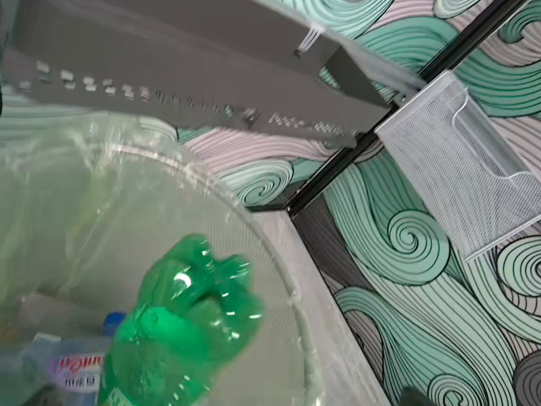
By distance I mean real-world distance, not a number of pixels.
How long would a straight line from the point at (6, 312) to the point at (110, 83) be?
10.2 inches
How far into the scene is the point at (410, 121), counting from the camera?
27.3 inches
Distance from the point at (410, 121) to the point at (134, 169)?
21.7 inches
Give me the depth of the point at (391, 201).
31.8 inches
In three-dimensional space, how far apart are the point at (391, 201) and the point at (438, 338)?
10.5 inches
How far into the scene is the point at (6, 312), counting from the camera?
12.9 inches
